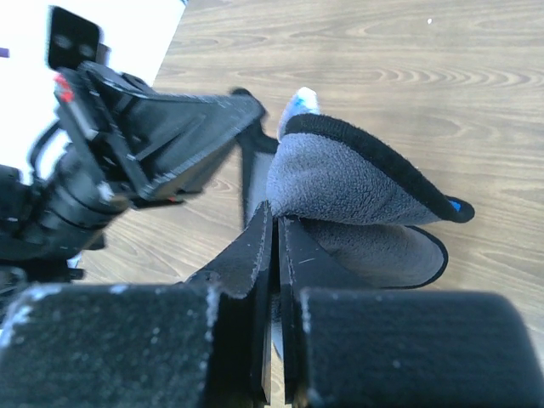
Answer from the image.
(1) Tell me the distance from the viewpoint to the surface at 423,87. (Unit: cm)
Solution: 48.9 centimetres.
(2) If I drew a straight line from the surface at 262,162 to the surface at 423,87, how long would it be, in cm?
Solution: Estimated: 38.6 centimetres.
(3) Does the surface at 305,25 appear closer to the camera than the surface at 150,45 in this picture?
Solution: Yes
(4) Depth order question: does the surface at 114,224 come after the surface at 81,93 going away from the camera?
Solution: Yes
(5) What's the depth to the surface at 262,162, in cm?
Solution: The camera is 20.8 centimetres from the surface at 262,162.
